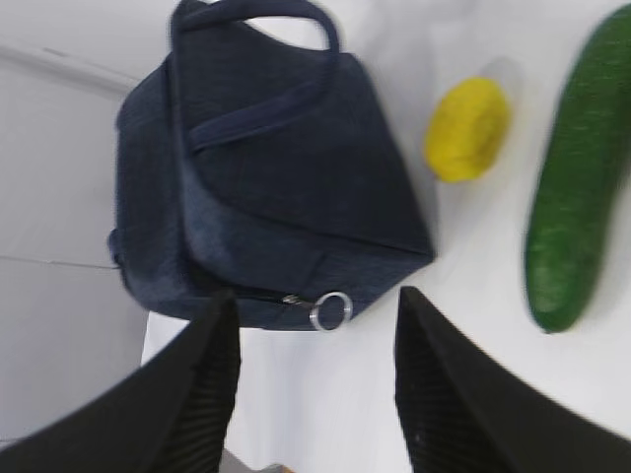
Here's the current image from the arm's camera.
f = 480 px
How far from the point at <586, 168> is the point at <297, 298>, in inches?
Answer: 8
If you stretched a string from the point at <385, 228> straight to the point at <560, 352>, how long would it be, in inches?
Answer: 5
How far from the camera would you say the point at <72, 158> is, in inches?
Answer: 43
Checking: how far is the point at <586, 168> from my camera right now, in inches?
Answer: 10
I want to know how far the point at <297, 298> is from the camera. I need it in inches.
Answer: 14
